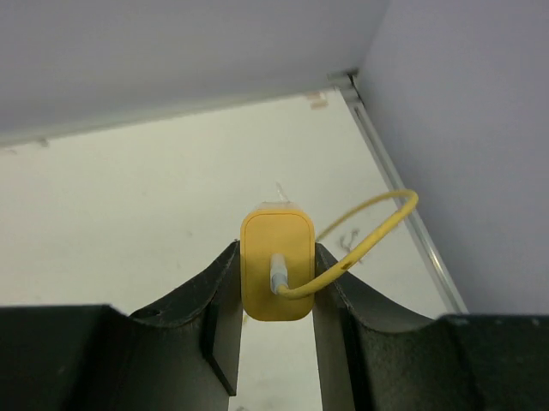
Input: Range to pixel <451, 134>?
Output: about 0.443 m
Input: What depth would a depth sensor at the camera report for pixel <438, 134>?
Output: about 0.464 m
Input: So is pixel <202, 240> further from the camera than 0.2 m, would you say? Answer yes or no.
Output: yes
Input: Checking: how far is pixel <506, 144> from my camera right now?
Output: about 0.371 m
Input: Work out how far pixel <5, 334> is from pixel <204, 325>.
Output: about 0.042 m
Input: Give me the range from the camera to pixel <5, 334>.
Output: about 0.033 m
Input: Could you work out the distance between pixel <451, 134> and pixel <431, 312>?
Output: about 0.235 m
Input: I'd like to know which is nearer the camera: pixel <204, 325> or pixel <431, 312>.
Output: pixel <204, 325>
